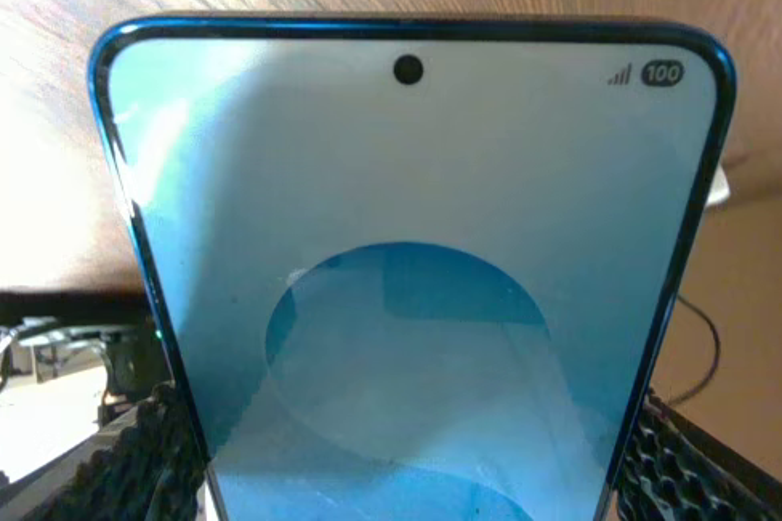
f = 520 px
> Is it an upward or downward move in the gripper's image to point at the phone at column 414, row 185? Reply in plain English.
Up from the camera's view.
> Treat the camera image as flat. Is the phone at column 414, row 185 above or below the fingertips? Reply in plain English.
The phone at column 414, row 185 appears above the fingertips in the camera image.
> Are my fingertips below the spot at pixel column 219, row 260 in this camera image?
Yes.
